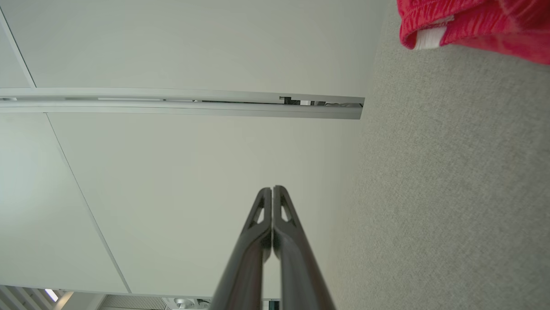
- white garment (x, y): white garment not visible
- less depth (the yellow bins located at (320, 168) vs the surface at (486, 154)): no yellow bins in this image
